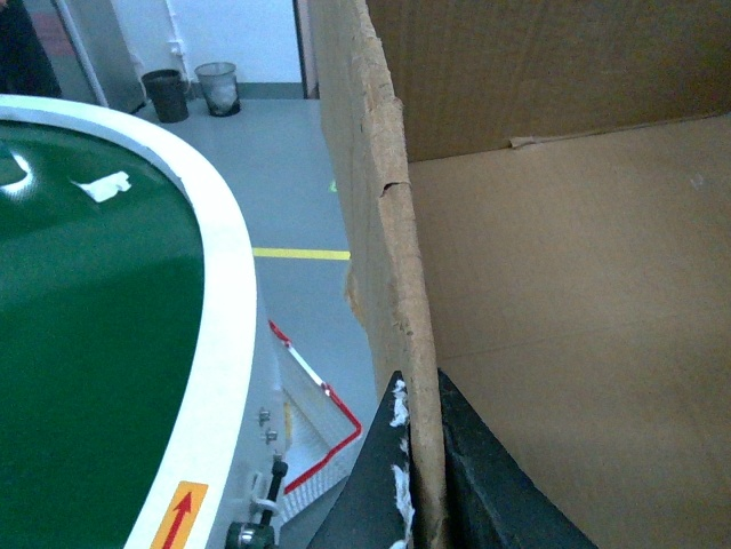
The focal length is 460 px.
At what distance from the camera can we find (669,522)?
8.97 inches

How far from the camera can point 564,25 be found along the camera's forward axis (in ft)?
0.853

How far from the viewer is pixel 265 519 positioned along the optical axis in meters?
0.457

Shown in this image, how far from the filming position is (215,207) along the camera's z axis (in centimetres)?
73.4

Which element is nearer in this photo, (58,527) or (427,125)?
(427,125)

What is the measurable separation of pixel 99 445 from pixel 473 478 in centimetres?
50.7

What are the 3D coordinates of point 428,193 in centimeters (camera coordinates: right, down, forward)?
(3.7, -6.5, 32.9)

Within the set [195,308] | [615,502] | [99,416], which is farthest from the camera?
[195,308]

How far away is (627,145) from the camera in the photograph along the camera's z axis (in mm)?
348

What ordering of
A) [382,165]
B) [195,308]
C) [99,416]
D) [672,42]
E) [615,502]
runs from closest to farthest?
[382,165], [615,502], [672,42], [99,416], [195,308]

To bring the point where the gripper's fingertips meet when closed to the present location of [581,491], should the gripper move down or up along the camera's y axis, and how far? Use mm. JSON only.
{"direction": "down", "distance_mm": 83}

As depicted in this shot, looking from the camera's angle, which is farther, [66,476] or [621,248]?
[66,476]

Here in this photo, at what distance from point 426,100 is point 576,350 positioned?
178 mm

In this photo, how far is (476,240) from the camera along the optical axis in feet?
1.024

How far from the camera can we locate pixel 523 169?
1.112ft

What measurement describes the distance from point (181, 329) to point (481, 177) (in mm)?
417

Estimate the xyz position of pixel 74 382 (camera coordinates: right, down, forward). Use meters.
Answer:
(-0.346, 0.112, 0.526)

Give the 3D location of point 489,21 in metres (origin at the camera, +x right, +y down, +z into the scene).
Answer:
(0.061, -0.142, 0.247)

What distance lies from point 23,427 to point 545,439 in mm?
526

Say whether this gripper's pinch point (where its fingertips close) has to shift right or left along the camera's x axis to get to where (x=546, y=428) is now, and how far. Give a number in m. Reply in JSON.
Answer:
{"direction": "right", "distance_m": 0.084}

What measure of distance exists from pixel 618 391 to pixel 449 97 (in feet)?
0.666

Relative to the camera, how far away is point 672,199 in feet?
1.069

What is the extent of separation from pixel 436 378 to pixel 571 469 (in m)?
0.203

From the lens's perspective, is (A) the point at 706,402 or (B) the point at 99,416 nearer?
(A) the point at 706,402

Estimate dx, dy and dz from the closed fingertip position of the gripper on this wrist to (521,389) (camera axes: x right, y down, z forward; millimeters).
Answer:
(74, 37, 161)

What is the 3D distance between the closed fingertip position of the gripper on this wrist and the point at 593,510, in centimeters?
18.9

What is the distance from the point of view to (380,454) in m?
0.070
